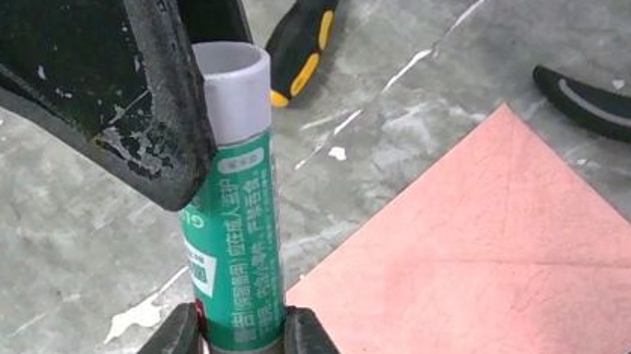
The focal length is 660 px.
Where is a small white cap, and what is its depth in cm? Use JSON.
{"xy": [232, 62], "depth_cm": 11.3}
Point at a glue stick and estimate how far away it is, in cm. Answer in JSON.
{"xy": [228, 216], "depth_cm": 11.9}
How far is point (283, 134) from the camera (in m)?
0.321
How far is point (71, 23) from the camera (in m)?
0.100
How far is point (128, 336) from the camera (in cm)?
33.7
